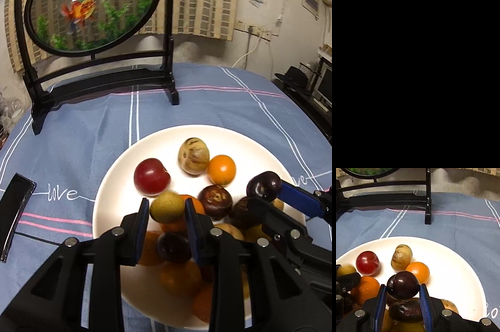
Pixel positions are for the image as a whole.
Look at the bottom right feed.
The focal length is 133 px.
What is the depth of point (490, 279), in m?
0.19
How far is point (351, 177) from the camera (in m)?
1.05
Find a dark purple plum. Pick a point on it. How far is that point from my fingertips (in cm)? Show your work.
Where the fingertips would meet: at (404, 291), depth: about 12.9 cm
Dark purple plum: at (403, 285), depth: about 11.0 cm
Forward = object depth - fingertip depth = 11.0 - 12.9 = -1.9 cm
Right of the fingertips: about -0.1 cm
Down from the fingertips: about -1.1 cm
Straight-line distance = sqrt(forward^2 + right^2 + down^2) = sqrt((-1.9)^2 + (-0.1)^2 + (-1.1)^2) = 2.2 cm
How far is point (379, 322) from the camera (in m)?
0.07
